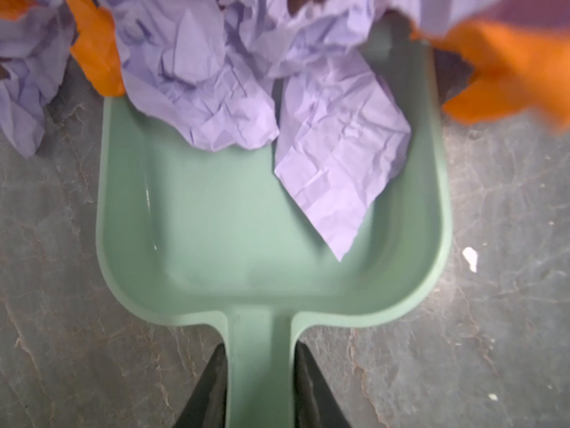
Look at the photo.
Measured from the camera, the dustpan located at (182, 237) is 4.8 inches away.
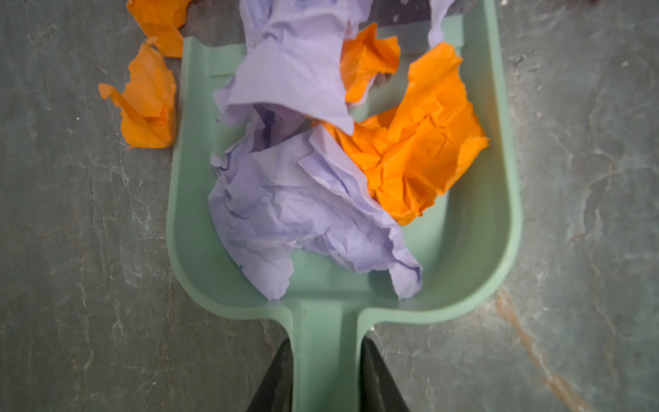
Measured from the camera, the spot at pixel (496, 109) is 3.7 inches away.
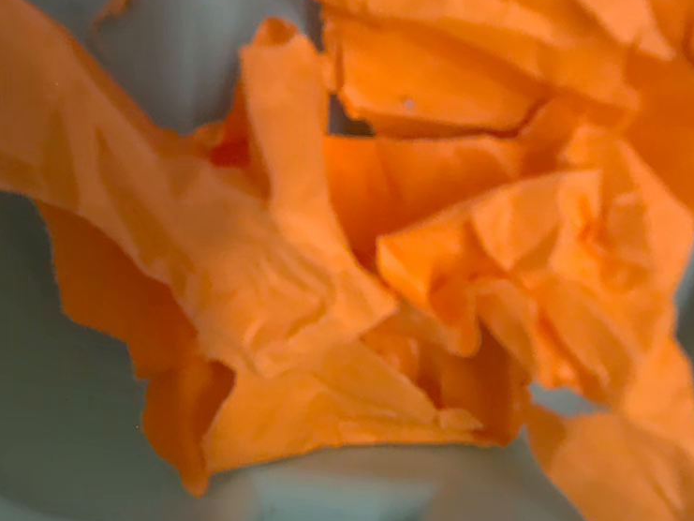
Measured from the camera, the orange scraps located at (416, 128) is 3.1 inches away.
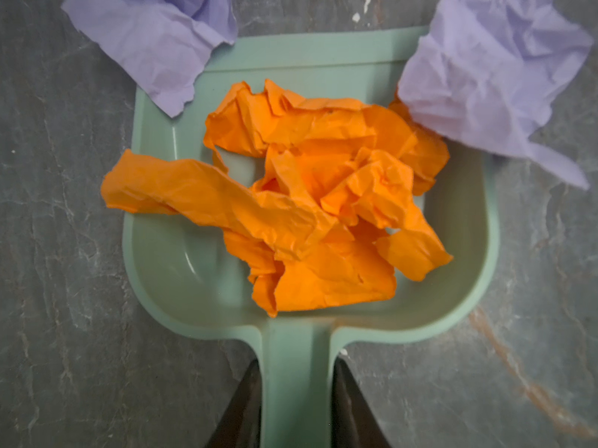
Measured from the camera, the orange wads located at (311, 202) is 3.5 inches away.
